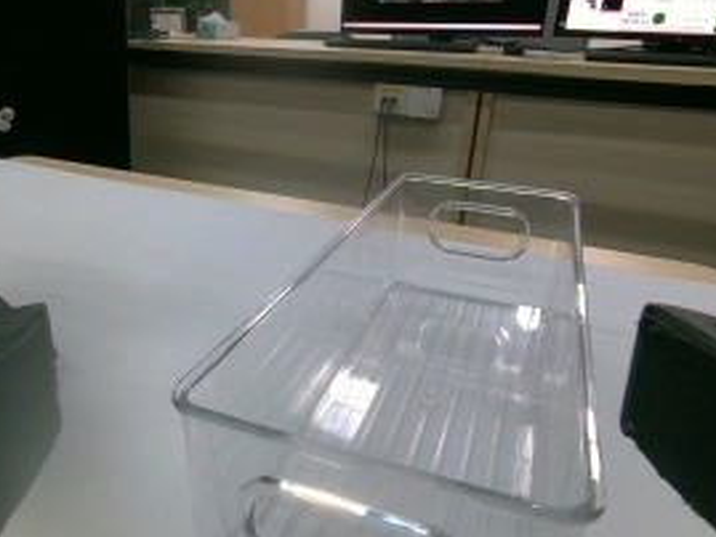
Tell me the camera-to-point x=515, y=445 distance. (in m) 0.25 m.
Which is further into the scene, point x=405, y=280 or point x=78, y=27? Point x=78, y=27.
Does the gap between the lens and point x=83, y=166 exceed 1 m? No.
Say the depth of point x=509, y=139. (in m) 1.51 m.
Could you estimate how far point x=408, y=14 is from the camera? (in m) 1.81 m.
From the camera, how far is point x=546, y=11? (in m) 1.68 m.
